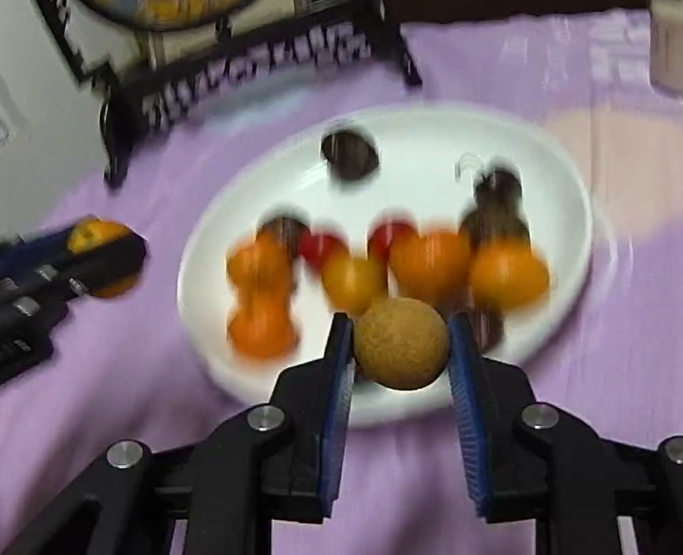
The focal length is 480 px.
(1) Where along the depth axis is the spot at (640, 498), counting from the camera, in cm? Answer in JSON.
Solution: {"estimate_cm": 6.3}
(2) Which is closer: the spot at (604, 233), the spot at (520, 45)? Answer in JSON.
Solution: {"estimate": "spot at (604, 233)"}
(3) distance from camera to the spot at (102, 151), in cm? Answer in JSON.
Solution: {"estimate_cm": 137.4}
(4) Next: the spot at (67, 471) or the spot at (572, 154), which is closer to the camera? Answer in JSON.
Solution: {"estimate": "spot at (67, 471)"}
(5) Please report the distance between the lens and the spot at (302, 112). Measure in cm. Answer in JSON.
Solution: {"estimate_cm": 50.3}
